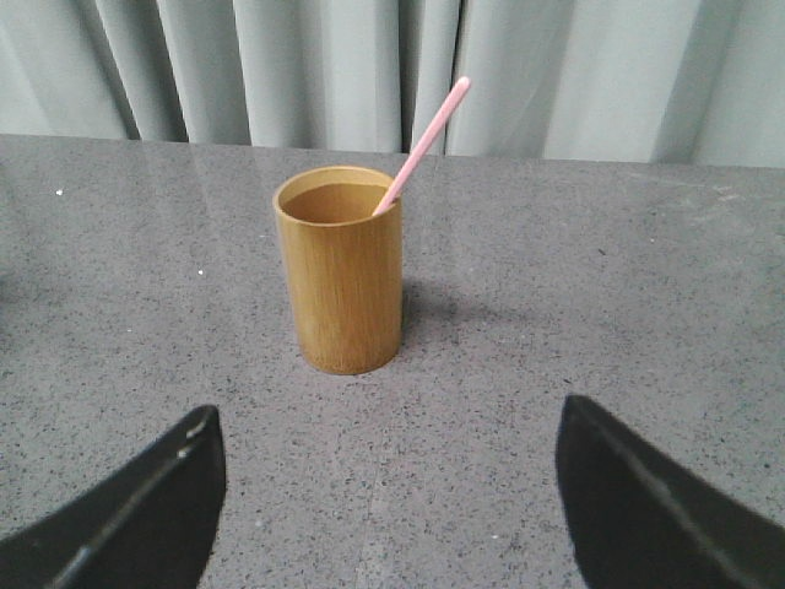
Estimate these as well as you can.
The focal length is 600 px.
[request] Work out how far left or right the bamboo holder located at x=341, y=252 is from the claw.
[reply] 3.3 centimeters left
[request] What distance along the pointing axis separates the jaws from the bamboo holder?
[reply] 25.0 centimeters
